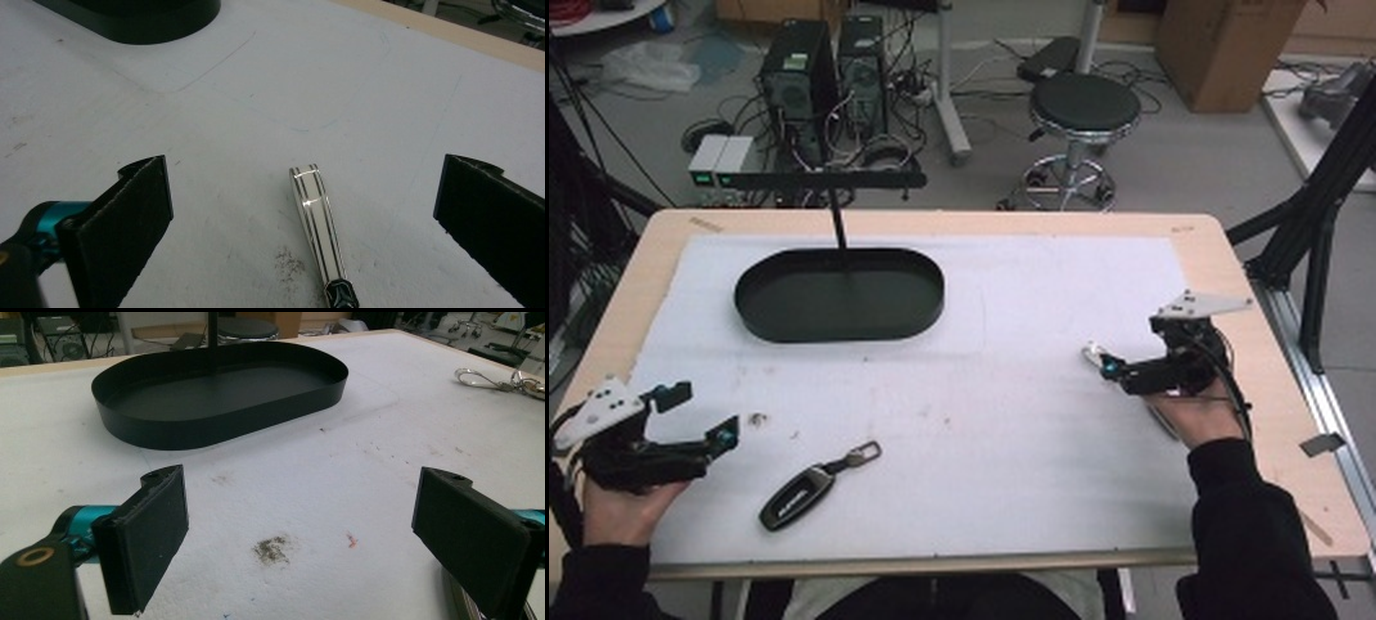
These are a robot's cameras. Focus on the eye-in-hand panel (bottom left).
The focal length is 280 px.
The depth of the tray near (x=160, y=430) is 230 mm.
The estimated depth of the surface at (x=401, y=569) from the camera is 178 mm.
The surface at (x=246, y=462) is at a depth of 242 mm.
